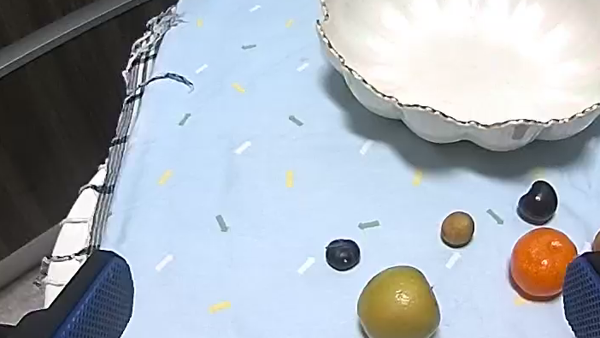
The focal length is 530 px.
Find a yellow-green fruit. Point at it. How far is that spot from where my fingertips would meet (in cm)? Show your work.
Where the fingertips would meet: pixel (346, 242), depth ≈ 13.1 cm
Yellow-green fruit: pixel (398, 309), depth ≈ 26.5 cm
Ahead = object depth - fingertip depth = 26.5 - 13.1 = 13.4 cm
Right of the fingertips ≈ 2.8 cm
Down from the fingertips ≈ 7.4 cm
Straight-line distance = sqrt(ahead^2 + right^2 + down^2) = sqrt(13.4^2 + 2.8^2 + 7.4^2) = 15.6 cm
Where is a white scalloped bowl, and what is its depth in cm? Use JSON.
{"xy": [455, 43], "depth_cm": 50.5}
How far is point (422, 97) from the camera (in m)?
0.45
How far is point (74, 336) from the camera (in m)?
0.08
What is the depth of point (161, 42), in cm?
50.6
